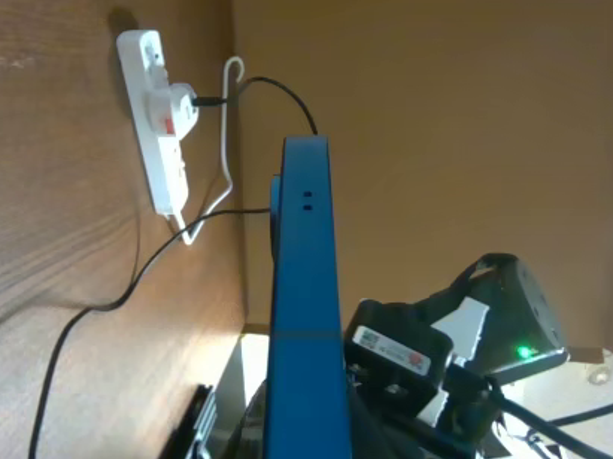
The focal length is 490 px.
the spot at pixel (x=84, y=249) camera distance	43.1 cm
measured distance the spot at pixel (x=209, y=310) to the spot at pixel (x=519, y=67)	68.2 cm
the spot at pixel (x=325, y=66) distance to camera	89.7 cm
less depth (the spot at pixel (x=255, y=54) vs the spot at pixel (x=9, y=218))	the spot at pixel (x=9, y=218)
